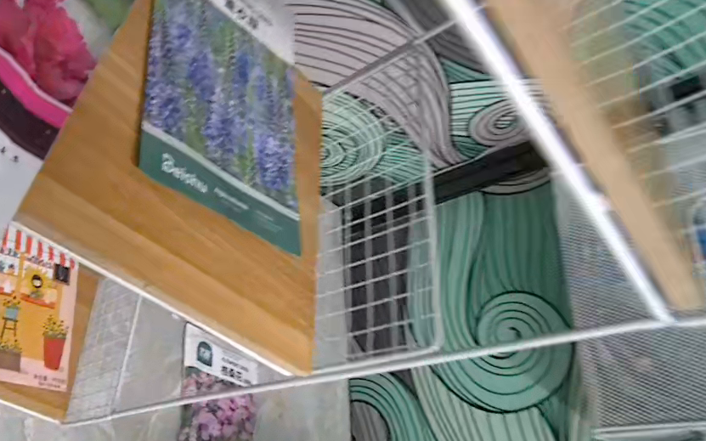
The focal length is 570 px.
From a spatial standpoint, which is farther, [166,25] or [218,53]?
[218,53]

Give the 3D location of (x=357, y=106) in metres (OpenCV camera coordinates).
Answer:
(-0.004, -0.136, 0.781)

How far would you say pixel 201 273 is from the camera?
0.260 m

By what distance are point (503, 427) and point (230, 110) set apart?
0.599m

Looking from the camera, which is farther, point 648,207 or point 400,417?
point 400,417

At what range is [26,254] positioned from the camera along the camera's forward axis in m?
0.430

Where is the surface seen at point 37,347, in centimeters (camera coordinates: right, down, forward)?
(-25.8, 9.8, 41.9)

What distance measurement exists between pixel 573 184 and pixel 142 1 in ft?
0.706

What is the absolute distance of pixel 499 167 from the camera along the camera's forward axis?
89.2 centimetres

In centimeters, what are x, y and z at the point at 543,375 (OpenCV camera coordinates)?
(21.2, 17.7, 77.7)

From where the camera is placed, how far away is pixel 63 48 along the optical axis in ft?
0.732

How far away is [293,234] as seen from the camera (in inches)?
12.84

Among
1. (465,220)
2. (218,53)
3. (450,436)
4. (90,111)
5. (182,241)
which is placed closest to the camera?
(90,111)

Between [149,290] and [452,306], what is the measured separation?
0.669 meters

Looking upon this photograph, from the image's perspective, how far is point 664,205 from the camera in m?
0.228

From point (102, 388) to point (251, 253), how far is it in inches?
10.97

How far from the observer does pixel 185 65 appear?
294mm

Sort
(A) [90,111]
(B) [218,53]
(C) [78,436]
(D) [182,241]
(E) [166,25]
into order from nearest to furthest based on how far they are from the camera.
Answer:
(A) [90,111] → (D) [182,241] → (E) [166,25] → (B) [218,53] → (C) [78,436]

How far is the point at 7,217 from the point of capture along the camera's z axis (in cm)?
17.9

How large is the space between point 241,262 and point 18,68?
0.136 meters

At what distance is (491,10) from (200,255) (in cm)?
17.0

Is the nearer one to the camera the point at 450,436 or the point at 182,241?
the point at 182,241

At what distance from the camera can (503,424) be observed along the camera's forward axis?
77.8cm
